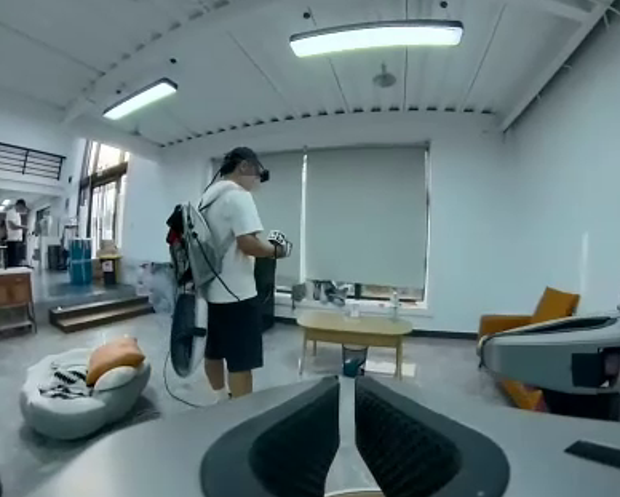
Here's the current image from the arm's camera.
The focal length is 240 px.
- Work out how far the spot at pixel [350, 457] is from the camera's viewpoint. Use feet. Leave out the unit.
= 3.4
- How far back from the lens is the spot at pixel [152, 174]? Use feet. Leave out the unit.
= 14.7
- What is the depth value of the spot at pixel [163, 200]? Use feet. Leave out the unit.
= 14.3
- camera to the spot at pixel [298, 286] distance pls
Use feet. Leave out the unit.
= 11.4
- which of the spot at pixel [400, 69] and the spot at pixel [472, 299] does the camera see from farther away
= spot at pixel [472, 299]
- Please report the distance between the lens and the spot at pixel [457, 230]. Use feet. Leave out the unit.
= 9.3
- Give me the direct distance from the spot at pixel [152, 174] to the spot at pixel [400, 69]. Use feet. Leave out the unit.
= 15.5
